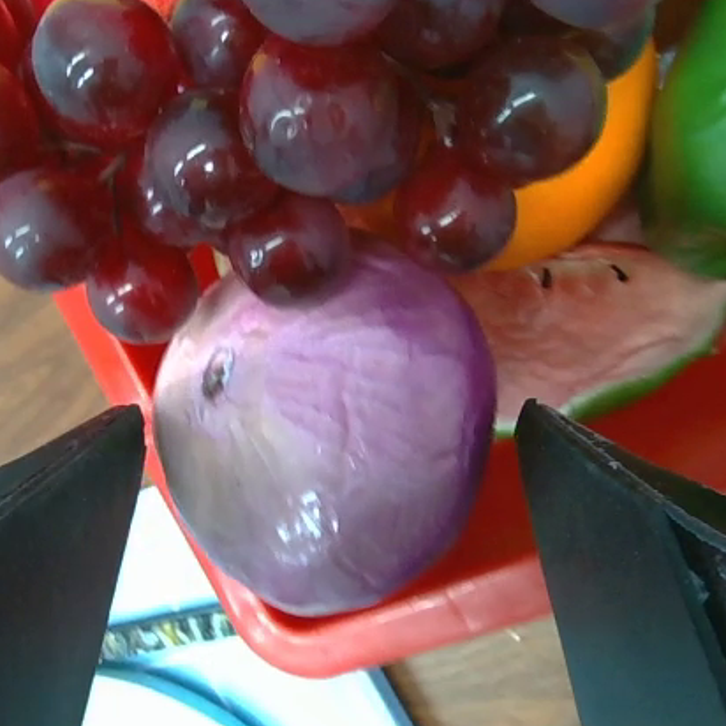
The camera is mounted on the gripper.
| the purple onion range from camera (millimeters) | 117 |
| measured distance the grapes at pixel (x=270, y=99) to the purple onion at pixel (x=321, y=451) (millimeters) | 59 |
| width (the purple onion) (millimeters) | 66 |
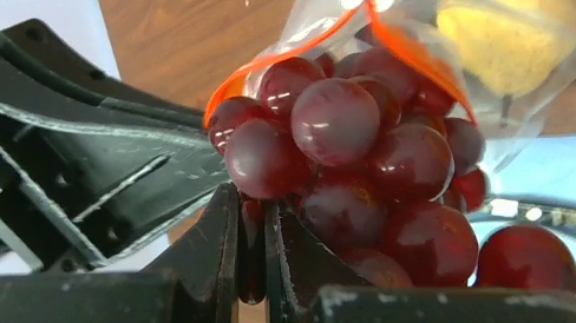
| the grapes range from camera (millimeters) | 112 |
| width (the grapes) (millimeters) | 23 |
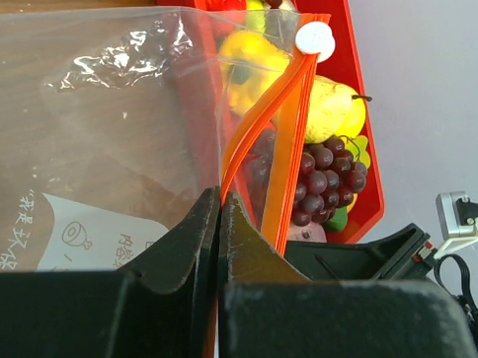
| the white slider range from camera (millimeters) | 163 |
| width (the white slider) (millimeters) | 17 |
